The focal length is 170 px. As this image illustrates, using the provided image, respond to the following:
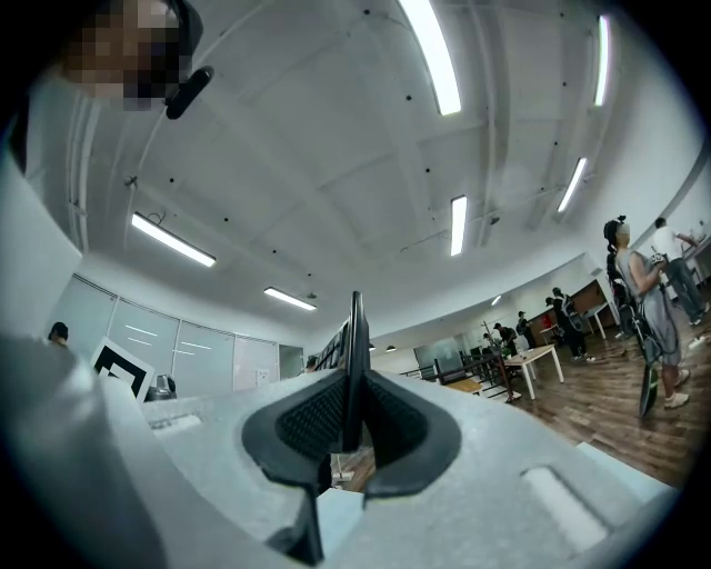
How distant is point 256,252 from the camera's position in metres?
2.903

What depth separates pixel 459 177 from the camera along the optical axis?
7.065 feet

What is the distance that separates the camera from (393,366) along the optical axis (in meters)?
6.456

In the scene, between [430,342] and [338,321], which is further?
[430,342]

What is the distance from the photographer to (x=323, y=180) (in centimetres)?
211.0

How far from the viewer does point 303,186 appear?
212.6 centimetres

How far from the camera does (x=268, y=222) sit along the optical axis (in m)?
2.508

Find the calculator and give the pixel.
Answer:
(353, 345)

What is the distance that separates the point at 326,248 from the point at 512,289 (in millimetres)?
4237

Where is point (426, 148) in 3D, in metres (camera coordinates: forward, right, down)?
(1.801, 0.946, -1.878)

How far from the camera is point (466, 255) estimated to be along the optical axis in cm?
369.0

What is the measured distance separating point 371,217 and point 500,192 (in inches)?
98.14

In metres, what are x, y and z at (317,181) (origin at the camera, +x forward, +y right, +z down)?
(2.112, -0.555, -1.480)

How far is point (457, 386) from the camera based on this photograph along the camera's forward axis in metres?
2.463

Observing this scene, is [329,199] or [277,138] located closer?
[277,138]

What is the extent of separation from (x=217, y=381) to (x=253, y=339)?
1176 millimetres

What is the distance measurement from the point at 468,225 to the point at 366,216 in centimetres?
221.3

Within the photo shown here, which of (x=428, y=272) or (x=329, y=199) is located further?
(x=428, y=272)
